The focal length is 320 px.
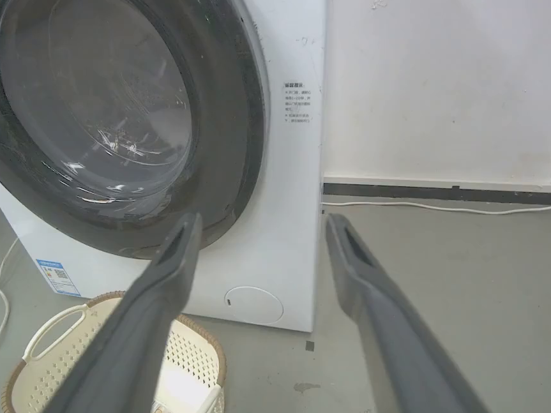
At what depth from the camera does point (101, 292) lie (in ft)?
2.19

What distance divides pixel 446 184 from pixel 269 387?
0.77 meters

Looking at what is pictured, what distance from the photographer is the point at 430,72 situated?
81.2 cm

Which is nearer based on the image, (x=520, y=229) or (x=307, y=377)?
(x=307, y=377)

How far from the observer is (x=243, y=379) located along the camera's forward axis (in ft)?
1.88

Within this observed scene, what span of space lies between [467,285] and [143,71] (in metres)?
0.78

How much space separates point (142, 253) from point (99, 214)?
0.09m

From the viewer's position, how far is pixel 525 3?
2.300ft

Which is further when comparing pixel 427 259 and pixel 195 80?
pixel 427 259

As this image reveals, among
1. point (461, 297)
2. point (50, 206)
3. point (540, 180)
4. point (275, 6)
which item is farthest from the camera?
point (540, 180)

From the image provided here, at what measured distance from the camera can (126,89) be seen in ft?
1.40

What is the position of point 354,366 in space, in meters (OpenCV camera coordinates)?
(0.145, 0.298, 0.589)

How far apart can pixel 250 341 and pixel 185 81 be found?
0.51 m

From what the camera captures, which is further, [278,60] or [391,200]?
[391,200]

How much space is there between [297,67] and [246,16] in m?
0.07

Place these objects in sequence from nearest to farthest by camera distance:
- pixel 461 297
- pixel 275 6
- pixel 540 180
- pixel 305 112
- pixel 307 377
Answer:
pixel 275 6, pixel 305 112, pixel 307 377, pixel 461 297, pixel 540 180

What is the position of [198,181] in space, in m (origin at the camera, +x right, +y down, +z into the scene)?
(-0.102, -0.032, 0.401)

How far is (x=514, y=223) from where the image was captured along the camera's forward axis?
35.24 inches

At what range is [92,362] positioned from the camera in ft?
0.19

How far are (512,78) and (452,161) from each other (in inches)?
9.71

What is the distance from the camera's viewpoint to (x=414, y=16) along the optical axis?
2.469ft

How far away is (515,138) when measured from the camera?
2.852 ft

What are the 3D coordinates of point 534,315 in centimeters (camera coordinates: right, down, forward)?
(53.2, 22.4, 65.9)
